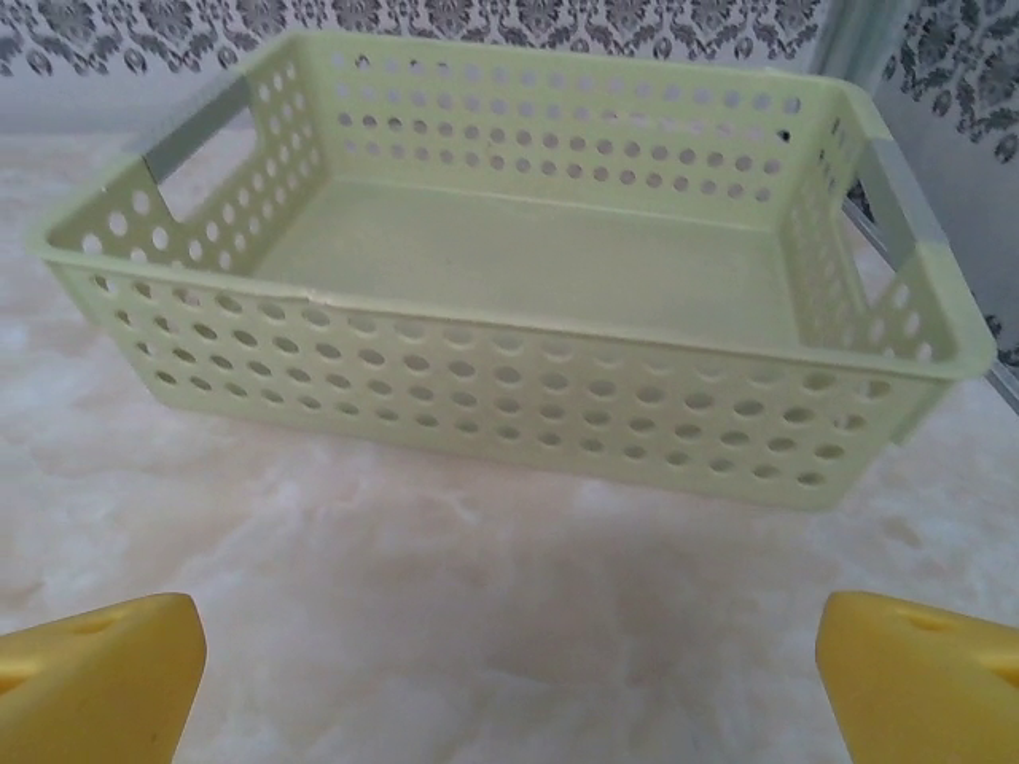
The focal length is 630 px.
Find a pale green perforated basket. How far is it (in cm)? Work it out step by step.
Position in the image: (526, 400)
Edges: (95, 182), (979, 319)
Apparent size = sqrt((979 - 95)**2 + (319 - 182)**2) = 895 px
Real size ~ 28.8 cm
Distance = focal length * real size / apparent size = 630 * 28.8 / 895 = 20.3 cm
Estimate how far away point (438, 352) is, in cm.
19.3
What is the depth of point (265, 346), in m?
0.208
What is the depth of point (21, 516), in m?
0.221
